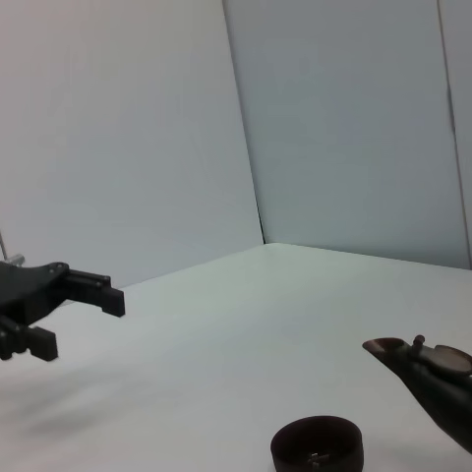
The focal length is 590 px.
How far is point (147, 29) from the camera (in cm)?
83.9
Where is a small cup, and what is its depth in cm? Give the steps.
Pixel: (318, 442)
Opposite edges: (271, 443), (362, 443)
Size in the image = 362 − 271 = 91 px
Physical size ≈ 5.3 cm
Depth = focal length × physical size ÷ size in the image = 590 × 5.3 ÷ 91 = 34.4 cm
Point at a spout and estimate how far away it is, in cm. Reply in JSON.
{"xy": [455, 400], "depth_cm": 26.3}
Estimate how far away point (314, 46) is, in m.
0.788
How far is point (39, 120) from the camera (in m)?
0.775
